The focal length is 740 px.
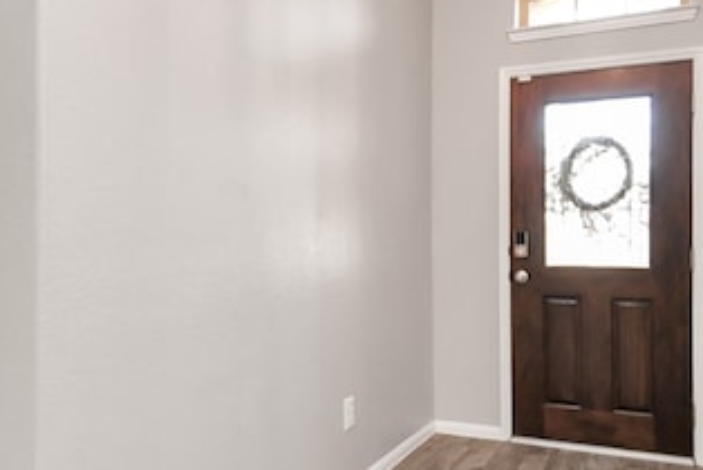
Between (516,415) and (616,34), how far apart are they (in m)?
2.10

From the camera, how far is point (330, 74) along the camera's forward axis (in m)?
2.99

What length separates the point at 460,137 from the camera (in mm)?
4305

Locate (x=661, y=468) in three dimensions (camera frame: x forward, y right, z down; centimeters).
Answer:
(376, 151, 115)

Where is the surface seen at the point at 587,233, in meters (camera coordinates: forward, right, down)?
(4.04, 1.23, 0.00)

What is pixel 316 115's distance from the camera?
9.40 ft

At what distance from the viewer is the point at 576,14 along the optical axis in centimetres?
422

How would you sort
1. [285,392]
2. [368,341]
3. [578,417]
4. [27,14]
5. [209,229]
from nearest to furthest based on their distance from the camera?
[27,14]
[209,229]
[285,392]
[368,341]
[578,417]

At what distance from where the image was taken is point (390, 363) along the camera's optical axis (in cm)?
366

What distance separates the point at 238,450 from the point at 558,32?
2.90 metres

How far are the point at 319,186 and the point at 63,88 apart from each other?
138cm

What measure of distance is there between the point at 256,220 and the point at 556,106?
7.55ft

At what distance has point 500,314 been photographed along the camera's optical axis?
4.20 meters

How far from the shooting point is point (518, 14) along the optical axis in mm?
4266

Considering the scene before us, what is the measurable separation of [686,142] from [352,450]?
2.28 m

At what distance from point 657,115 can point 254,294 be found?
2536mm

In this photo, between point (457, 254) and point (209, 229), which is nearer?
point (209, 229)

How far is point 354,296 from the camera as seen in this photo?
127 inches

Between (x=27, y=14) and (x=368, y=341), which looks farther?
(x=368, y=341)

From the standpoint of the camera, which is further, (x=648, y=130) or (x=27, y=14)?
(x=648, y=130)

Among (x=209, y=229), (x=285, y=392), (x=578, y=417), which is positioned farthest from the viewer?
(x=578, y=417)

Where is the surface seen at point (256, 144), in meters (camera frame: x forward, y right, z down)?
(2.42, -0.32, -0.30)

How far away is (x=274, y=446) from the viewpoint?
8.34ft
